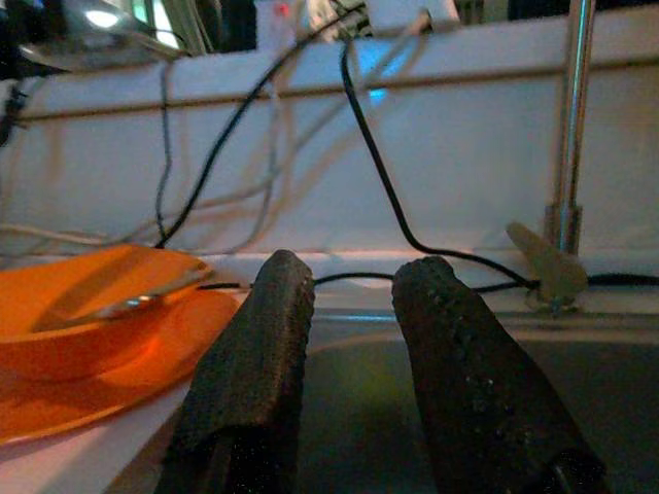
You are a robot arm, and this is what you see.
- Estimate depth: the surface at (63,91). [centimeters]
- 42 cm.
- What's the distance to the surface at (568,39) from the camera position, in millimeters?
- 302 mm.
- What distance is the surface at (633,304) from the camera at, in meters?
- 0.34 m.
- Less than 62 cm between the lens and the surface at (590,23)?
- Yes.
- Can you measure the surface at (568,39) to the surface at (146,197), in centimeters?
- 40 cm.
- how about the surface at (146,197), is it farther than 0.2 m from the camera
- Yes.
